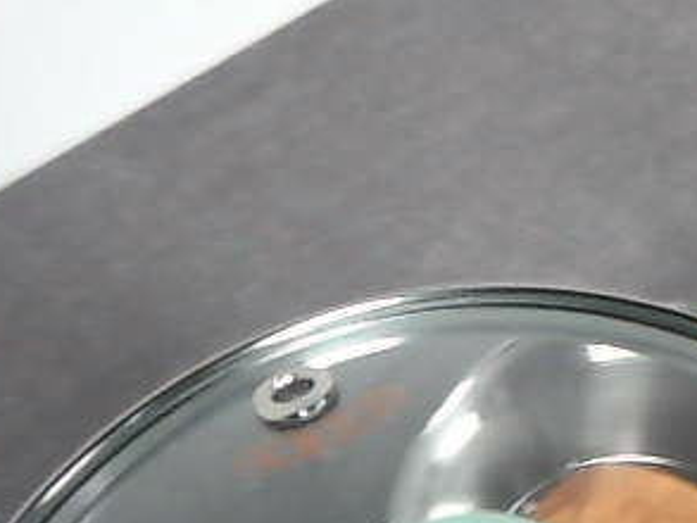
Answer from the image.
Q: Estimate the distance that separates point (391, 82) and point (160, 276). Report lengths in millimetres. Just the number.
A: 177
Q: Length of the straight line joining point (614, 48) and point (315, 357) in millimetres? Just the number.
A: 493
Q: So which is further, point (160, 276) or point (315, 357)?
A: point (160, 276)
